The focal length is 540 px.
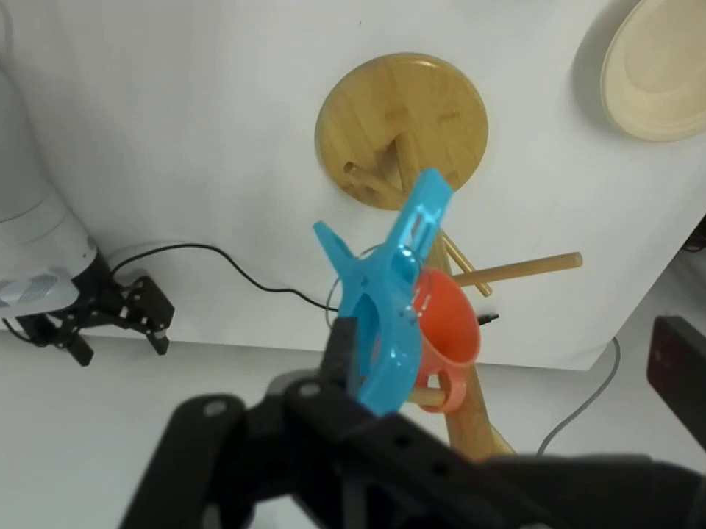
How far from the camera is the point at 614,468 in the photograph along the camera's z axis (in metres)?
0.090

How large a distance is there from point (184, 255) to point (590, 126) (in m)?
0.443

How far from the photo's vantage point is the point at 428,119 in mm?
492

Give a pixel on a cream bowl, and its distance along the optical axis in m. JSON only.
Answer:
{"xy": [691, 67], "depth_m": 0.470}

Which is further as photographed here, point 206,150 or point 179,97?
point 206,150

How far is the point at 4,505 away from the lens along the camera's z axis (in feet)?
1.812

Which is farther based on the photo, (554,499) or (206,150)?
(206,150)

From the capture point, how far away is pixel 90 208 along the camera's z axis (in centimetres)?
55.7

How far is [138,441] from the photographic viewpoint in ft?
2.037

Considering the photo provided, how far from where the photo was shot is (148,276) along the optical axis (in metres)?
0.596

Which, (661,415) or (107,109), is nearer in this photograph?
(107,109)

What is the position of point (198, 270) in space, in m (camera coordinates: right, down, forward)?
(-0.171, 0.007, 0.618)

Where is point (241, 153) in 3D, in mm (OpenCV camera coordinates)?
(-105, -106, 523)

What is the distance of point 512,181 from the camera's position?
55.7 centimetres

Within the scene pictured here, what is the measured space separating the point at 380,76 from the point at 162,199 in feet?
0.819

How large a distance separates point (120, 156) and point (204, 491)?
49.3cm

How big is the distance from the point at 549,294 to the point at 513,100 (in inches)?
11.12

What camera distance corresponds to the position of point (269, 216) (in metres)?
0.574
